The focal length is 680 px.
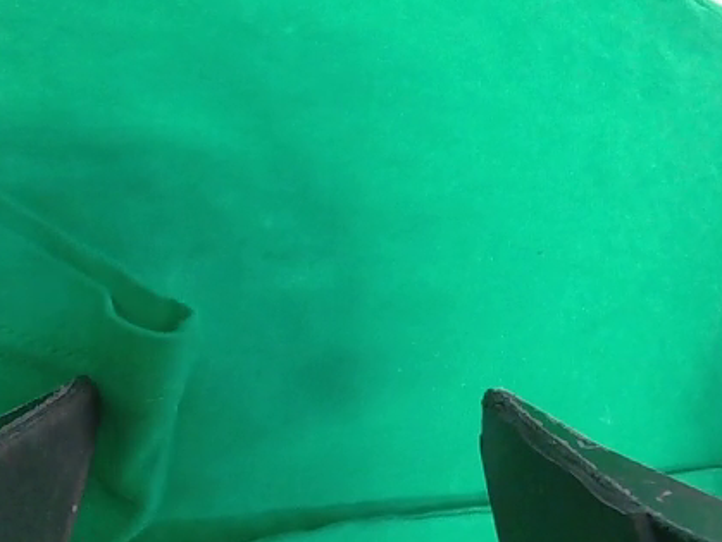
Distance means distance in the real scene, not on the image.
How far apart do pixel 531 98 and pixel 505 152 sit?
2.4cm

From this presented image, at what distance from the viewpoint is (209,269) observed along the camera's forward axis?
0.170 metres

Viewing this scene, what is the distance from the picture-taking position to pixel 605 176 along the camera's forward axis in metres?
0.287

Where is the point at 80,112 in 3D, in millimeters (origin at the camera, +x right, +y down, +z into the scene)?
(-62, -35, 148)

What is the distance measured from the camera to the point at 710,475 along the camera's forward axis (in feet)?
1.207

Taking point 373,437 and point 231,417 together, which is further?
point 373,437

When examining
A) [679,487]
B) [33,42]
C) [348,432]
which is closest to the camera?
[679,487]

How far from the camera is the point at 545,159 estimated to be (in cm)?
25.9

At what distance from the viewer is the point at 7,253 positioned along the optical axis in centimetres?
13.8

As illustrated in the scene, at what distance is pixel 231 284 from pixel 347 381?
50 mm

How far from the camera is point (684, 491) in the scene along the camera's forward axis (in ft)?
0.296

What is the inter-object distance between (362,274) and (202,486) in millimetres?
77

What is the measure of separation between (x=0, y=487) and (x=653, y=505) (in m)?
0.094

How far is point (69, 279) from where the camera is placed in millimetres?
147

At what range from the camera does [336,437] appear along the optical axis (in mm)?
201

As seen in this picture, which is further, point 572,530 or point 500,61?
point 500,61

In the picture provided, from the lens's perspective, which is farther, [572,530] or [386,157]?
[386,157]

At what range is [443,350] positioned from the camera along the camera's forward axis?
0.230 metres

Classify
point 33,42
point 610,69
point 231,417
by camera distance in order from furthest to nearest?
point 610,69 → point 231,417 → point 33,42

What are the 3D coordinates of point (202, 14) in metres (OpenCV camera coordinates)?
(-0.039, -0.062, 0.166)

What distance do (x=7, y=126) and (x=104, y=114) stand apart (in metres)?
0.021

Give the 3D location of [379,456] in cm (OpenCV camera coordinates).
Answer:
(0.6, 6.0, 21.3)

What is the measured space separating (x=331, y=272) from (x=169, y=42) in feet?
0.247
